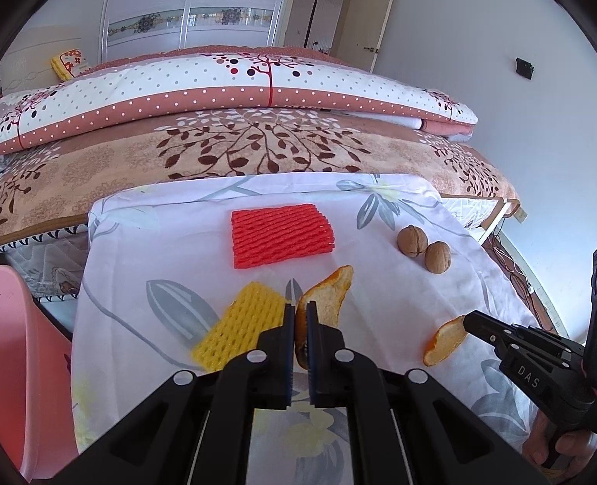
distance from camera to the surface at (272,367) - 7.5 cm
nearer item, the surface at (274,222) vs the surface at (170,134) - the surface at (274,222)
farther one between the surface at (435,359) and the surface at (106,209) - the surface at (106,209)
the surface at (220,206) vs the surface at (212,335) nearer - the surface at (212,335)
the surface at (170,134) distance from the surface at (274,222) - 26.8 cm
